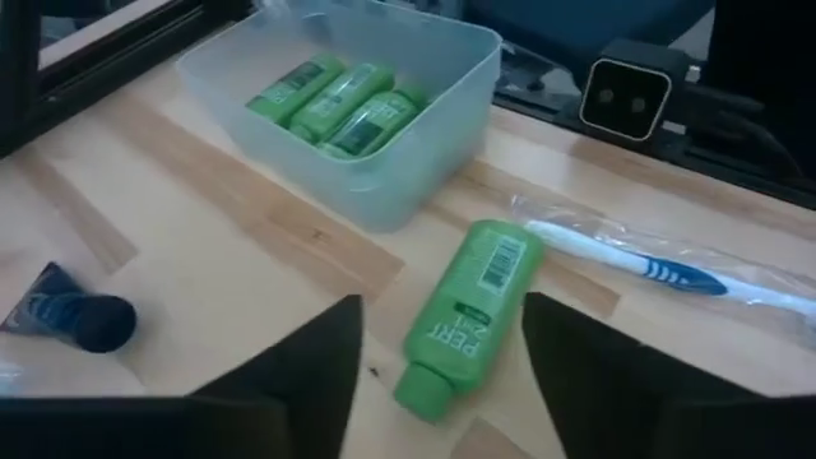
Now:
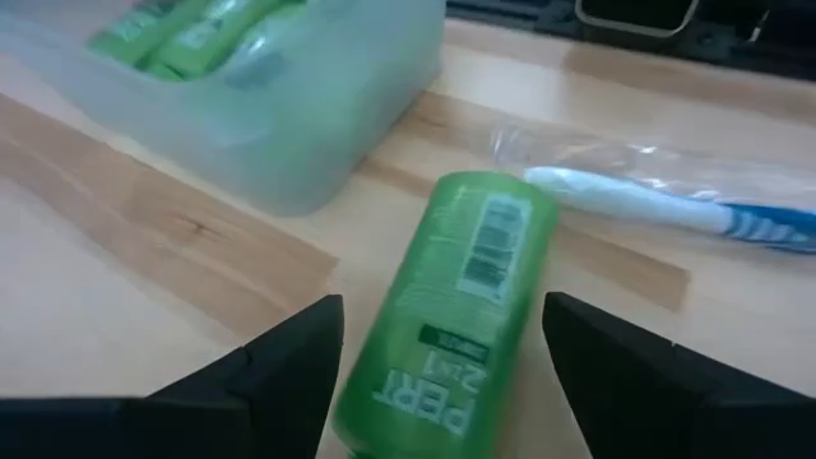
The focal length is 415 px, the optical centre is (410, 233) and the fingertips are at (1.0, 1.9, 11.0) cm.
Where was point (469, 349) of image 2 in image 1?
[480, 316]
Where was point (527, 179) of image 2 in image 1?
[526, 228]
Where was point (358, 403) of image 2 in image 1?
[418, 337]
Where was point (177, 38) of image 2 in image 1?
[311, 108]
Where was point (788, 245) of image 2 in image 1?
[678, 285]
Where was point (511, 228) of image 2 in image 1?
[512, 257]
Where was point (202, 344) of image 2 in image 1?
[316, 302]
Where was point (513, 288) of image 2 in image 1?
[508, 289]
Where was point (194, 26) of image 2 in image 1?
[322, 100]
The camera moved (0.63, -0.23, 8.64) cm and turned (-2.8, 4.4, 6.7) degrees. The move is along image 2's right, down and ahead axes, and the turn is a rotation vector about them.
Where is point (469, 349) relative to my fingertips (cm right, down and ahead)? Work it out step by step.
In image 1: (480, 316)
Lens distortion: small
Without the rotation = (480, 316) rotated by (2.8, -4.4, -6.7) degrees = (455, 288)
Shift in y = 288 - 349 = -61 px
Pixels from centre = 288 - 233 = 55 px
Depth = (focal length × move down - pixels from centre × move ahead) / shift = (415 × (-0.23) - 55 × 8.64) / (-61) = (-95.45 - 475.2) / (-61) = -570.65 / (-61) = 9.4 cm
Right of the camera = (x - centre x) × depth / focal length = (469 - 410) × 9.4 / 415 = 1.3 cm
Down from the camera = (y - centre y) × depth / focal length = (349 - 233) × 9.4 / 415 = 2.6 cm
From the fingertips = (right, down, depth) - fingertips = (1.3, 2.6, 9.4) - (1.0, 1.9, 11.0) = (0.3, 0.7, -1.6) cm
Between the fingers? yes
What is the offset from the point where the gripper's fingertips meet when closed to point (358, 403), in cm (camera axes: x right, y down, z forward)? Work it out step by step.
In image 1: (418, 337)
Lens distortion: small
Without the rotation = (418, 337) rotated by (2.8, -4.4, -6.7) degrees = (397, 316)
Shift in y = 316 - 403 = -87 px
Pixels from centre = 316 - 233 = 83 px
Depth = (focal length × move down - pixels from centre × move ahead) / shift = (415 × (-0.23) - 83 × 8.64) / (-87) = (-95.45 - 717.12) / (-87) = -812.57 / (-87) = 9.3 cm
Right of the camera = (x - centre x) × depth / focal length = (358 - 410) × 9.3 / 415 = -1.2 cm
Down from the camera = (y - centre y) × depth / focal length = (403 - 233) × 9.3 / 415 = 3.8 cm
From the fingertips = (right, down, depth) - fingertips = (-1.2, 3.8, 9.3) - (1.0, 1.9, 11.0) = (-2.2, 1.9, -1.7) cm
Between the fingers? maybe
